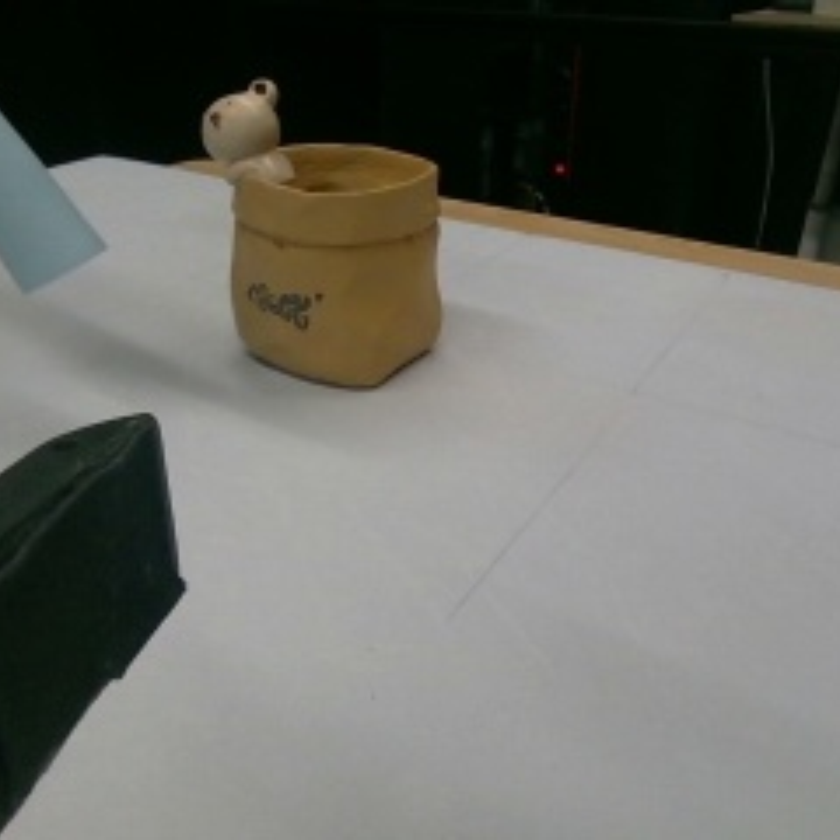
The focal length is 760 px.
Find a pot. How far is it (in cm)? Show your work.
Pixel: (334, 260)
Edge pixels: (232, 243), (435, 243)
Size in pixels = 435 - 232 = 203 px
Physical size ≈ 7.7 cm
Depth = focal length * physical size / size in pixels = 760 * 7.7 / 203 = 28.8 cm
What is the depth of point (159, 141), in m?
1.164
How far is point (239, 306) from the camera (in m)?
0.301
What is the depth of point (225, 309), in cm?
36.2
